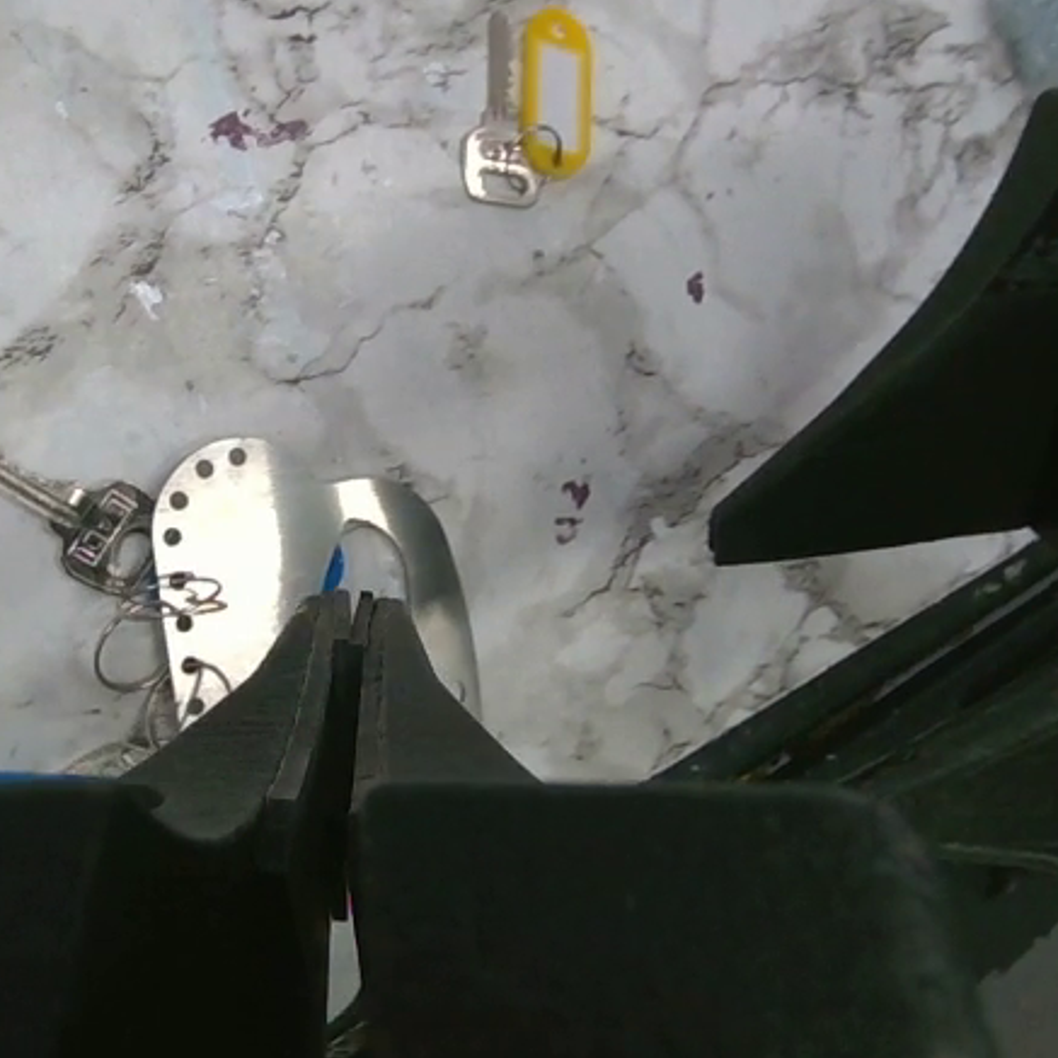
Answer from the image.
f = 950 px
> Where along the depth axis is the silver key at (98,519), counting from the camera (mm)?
~215 millimetres.
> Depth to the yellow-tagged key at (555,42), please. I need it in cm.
~27.0 centimetres.
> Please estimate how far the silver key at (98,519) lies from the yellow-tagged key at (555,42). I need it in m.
~0.184 metres.
